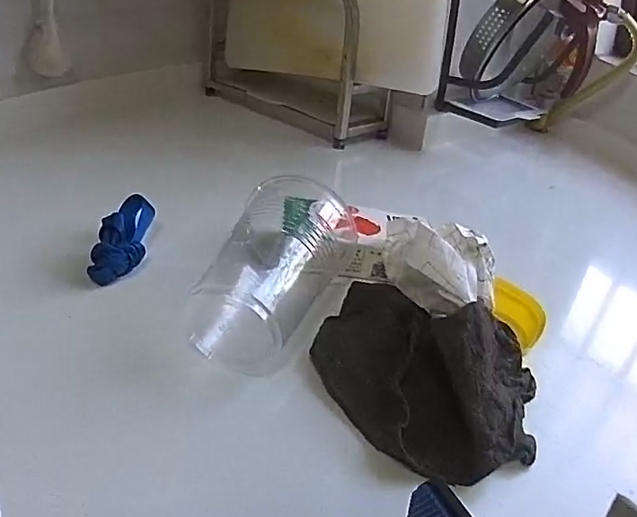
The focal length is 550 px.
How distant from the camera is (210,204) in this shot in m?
0.41

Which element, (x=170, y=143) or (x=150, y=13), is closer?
(x=170, y=143)

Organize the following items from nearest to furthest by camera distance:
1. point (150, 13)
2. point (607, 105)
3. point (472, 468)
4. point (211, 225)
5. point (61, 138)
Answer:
point (472, 468) → point (211, 225) → point (61, 138) → point (150, 13) → point (607, 105)

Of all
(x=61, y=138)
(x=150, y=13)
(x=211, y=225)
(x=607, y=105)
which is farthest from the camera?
(x=607, y=105)

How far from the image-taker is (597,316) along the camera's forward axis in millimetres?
365

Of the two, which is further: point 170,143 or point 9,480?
point 170,143

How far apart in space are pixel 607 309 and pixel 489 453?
220mm

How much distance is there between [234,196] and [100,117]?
0.796 ft

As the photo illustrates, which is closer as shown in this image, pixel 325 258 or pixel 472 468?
pixel 472 468

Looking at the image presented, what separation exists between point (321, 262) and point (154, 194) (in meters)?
0.17

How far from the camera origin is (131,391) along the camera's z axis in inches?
9.39

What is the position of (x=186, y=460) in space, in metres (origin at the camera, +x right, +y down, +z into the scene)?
(-0.053, 0.084, 0.212)

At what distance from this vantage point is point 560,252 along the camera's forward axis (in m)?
0.44

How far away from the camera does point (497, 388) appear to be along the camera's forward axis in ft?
0.79

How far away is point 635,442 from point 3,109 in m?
0.60

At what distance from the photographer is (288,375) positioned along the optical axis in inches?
10.47

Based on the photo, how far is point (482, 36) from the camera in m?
0.51

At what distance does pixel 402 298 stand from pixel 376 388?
6.1 cm

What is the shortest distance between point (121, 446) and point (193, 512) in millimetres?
45

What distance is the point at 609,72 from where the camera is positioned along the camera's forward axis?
25.74 inches

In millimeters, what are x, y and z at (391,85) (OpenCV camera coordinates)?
(71, -159, 490)

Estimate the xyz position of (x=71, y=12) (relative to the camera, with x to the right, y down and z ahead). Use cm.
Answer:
(-24.0, -26.7, 49.3)

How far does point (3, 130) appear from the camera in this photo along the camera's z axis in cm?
48.4
